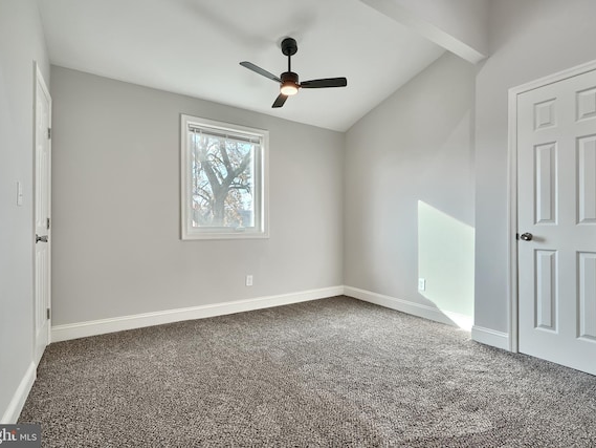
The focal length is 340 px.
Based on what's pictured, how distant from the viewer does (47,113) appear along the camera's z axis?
109 inches

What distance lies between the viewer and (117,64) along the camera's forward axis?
118 inches

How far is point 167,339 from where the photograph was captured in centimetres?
298

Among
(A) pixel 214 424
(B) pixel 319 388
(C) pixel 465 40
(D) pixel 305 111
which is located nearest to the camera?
(A) pixel 214 424

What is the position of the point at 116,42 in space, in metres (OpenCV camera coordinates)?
(-1.47, -1.47, 2.77)

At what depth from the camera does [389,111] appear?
4095 mm

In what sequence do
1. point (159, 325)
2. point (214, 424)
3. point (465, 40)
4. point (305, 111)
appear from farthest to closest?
point (305, 111), point (159, 325), point (465, 40), point (214, 424)

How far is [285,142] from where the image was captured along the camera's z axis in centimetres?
429

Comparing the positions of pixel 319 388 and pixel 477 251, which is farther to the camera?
pixel 477 251

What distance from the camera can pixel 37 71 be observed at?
2.26 metres

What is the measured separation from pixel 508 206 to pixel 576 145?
0.60 metres

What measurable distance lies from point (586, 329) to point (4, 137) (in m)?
3.63

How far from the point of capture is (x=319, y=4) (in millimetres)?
2683

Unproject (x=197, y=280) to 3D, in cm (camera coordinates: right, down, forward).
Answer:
(-107, 60, 364)

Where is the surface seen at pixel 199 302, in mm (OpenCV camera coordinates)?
(-1054, 842, 3648)

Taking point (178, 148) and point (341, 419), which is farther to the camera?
point (178, 148)

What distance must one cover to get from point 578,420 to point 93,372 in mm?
2902

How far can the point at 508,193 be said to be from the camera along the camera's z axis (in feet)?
8.84

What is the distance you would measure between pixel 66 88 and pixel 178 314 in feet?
7.58

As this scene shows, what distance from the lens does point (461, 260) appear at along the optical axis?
3351mm

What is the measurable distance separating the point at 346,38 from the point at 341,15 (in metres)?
0.27

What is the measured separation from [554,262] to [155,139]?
362cm

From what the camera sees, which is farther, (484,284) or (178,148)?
(178,148)
